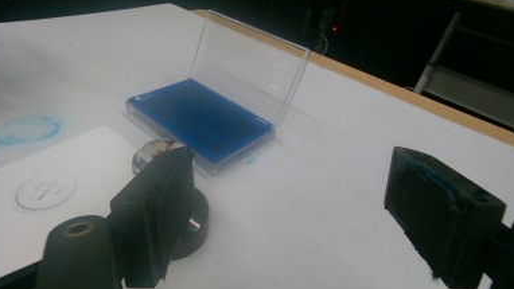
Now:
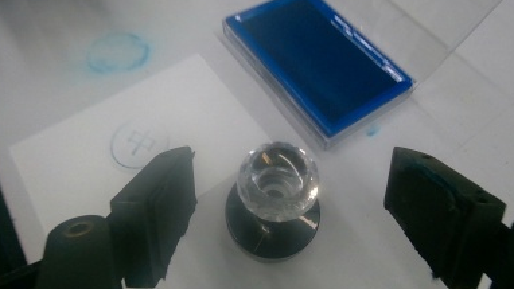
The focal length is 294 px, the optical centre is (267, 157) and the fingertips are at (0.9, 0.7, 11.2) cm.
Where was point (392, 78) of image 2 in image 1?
[258, 125]
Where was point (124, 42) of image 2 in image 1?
[35, 122]
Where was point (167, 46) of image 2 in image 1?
[77, 122]
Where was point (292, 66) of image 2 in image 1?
[183, 124]
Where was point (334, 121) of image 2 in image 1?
[217, 153]
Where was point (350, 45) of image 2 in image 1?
[226, 109]
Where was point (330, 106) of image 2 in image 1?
[213, 145]
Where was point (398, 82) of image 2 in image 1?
[263, 127]
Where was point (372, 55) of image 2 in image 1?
[242, 113]
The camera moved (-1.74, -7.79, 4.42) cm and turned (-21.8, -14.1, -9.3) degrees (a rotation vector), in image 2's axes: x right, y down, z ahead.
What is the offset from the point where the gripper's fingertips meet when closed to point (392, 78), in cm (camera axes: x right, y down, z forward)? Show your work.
In image 1: (258, 125)
Lens distortion: small
With the camera's turn undone = (258, 125) rotated by (21.8, 14.1, 9.3) degrees = (352, 3)
Parallax in y = 3 - 78 = -75 px
Pixels from centre = 3 - 157 = -154 px
Depth = (focal length * move down - pixels from centre * move ahead) / parallax = (294 * (-7.79) - (-154) * 4.42) / (-75) = (-2290.26 - (-680.68)) / (-75) = -1609.58 / (-75) = 21.5 cm
Right of the camera = (x - centre x) * depth / focal length = (392 - 267) * 21.5 / 294 = 9.1 cm
Down from the camera = (y - centre y) * depth / focal length = (78 - 157) * 21.5 / 294 = -5.8 cm
From the fingertips = (right, down, depth) - fingertips = (9.1, -5.8, 21.5) - (0.9, 0.7, 11.2) = (8.2, -6.5, 10.3) cm
Is that point where the fingertips would close? no
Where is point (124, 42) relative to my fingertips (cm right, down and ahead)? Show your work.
In image 1: (35, 122)
Lens distortion: small
With the camera's turn undone = (35, 122) rotated by (21.8, 14.1, 9.3) degrees = (129, -21)
Parallax in y = -21 - 42 = -63 px
Pixels from centre = -21 - 157 = -178 px
Depth = (focal length * move down - pixels from centre * move ahead) / parallax = (294 * (-7.79) - (-178) * 4.42) / (-63) = (-2290.26 - (-786.76)) / (-63) = -1503.5 / (-63) = 23.9 cm
Right of the camera ~ -11.7 cm
Down from the camera ~ -9.4 cm
From the fingertips = (right, down, depth) - fingertips = (-11.7, -9.4, 23.9) - (0.9, 0.7, 11.2) = (-12.6, -10.1, 12.7) cm
Is that point where the fingertips would close? no
